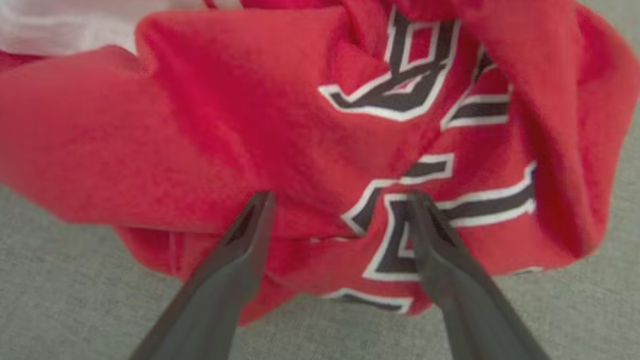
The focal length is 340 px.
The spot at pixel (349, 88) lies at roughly 4.0 inches from the camera.
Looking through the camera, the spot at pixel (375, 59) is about 4.3 inches away.
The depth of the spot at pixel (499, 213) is 3.6 inches.
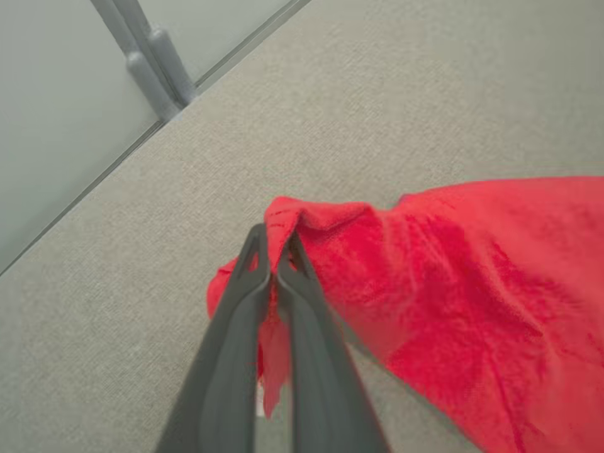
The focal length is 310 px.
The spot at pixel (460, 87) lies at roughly 12.3 inches from the camera.
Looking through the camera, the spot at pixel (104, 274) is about 9.8 inches away.
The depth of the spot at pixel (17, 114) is 15.5 inches.
